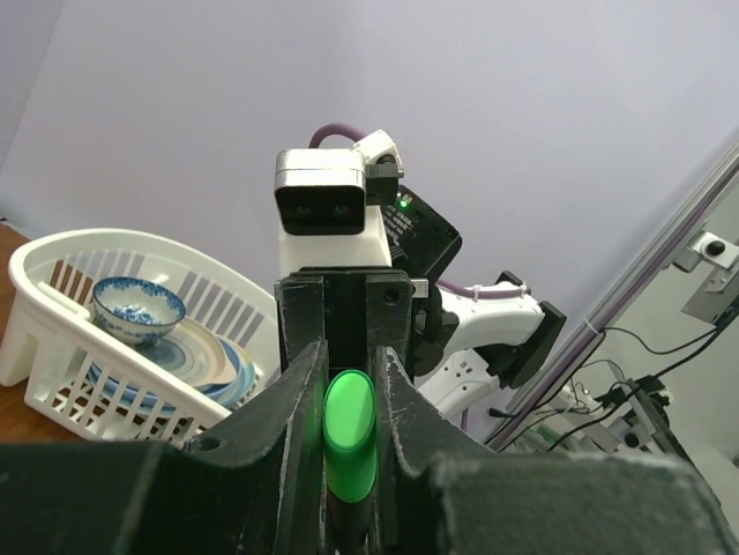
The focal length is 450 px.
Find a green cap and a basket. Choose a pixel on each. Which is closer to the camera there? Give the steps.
Green cap: pixel (350, 450), depth ≈ 10.9 cm
Basket: pixel (52, 341), depth ≈ 47.0 cm
Compare the depths: 10.9 < 47.0
Closer: green cap
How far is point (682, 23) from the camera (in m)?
0.658
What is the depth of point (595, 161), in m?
0.716
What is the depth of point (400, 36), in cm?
69.8
